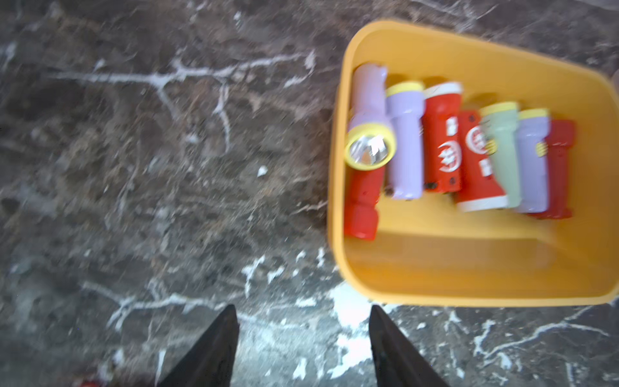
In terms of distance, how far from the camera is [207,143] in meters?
0.240

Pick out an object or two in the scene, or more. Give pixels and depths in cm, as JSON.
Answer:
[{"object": "yellow tray", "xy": [469, 295], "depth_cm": 21.1}]

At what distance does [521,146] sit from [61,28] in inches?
20.94

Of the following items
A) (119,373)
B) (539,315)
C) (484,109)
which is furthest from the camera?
(539,315)

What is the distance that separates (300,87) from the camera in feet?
0.859

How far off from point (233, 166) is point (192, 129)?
0.057 m

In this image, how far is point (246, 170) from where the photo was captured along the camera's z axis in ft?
0.804

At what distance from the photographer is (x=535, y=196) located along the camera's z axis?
266 mm

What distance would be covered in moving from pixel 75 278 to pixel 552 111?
23.58 inches

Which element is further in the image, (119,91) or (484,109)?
(484,109)

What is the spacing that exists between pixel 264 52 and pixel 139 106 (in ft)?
0.485

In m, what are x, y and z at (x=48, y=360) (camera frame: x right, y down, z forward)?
(-0.241, 0.149, 0.204)

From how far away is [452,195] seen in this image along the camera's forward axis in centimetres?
28.5

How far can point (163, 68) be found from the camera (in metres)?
0.237

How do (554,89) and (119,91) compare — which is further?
(554,89)

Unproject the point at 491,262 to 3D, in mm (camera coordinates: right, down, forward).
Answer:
(251, 88, 289)

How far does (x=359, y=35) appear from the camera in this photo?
0.202 metres

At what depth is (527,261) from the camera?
11.58 inches
